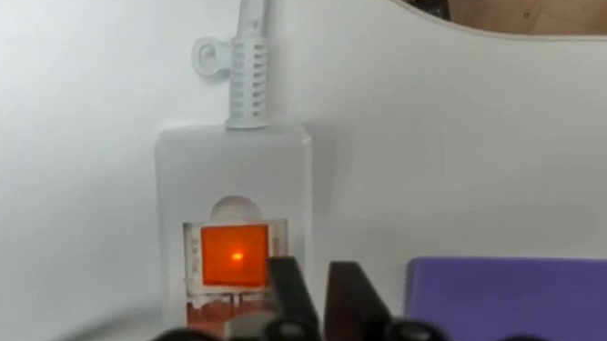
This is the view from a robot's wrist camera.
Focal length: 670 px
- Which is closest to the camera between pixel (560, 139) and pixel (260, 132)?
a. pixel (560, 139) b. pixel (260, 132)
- b. pixel (260, 132)
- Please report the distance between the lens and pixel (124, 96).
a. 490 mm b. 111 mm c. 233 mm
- c. 233 mm
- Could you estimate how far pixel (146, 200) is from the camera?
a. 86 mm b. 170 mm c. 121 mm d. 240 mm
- d. 240 mm
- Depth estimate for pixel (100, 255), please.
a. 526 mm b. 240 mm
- b. 240 mm
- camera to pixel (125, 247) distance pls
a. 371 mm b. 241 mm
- b. 241 mm
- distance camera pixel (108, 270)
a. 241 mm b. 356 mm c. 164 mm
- a. 241 mm
